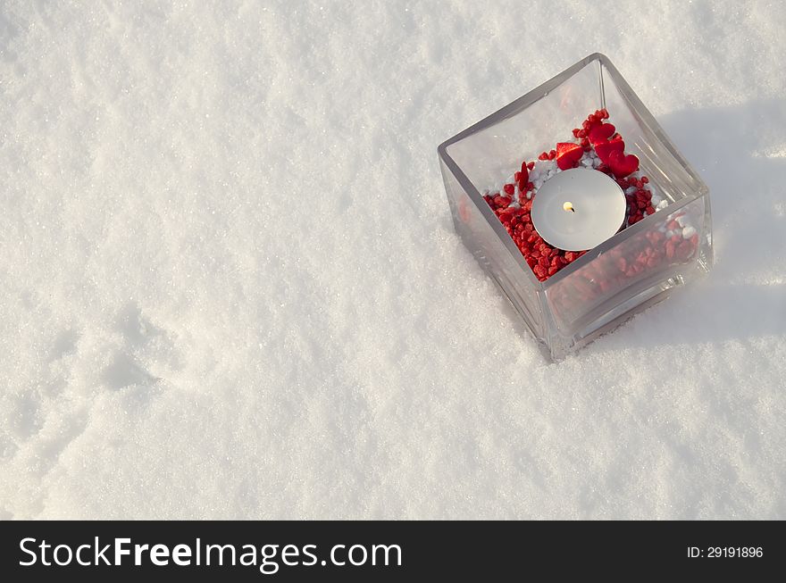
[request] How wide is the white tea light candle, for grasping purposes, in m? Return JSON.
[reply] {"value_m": 0.037}
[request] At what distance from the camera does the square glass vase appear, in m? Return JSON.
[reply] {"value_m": 0.503}
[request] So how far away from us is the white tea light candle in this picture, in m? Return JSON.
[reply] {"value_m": 0.513}
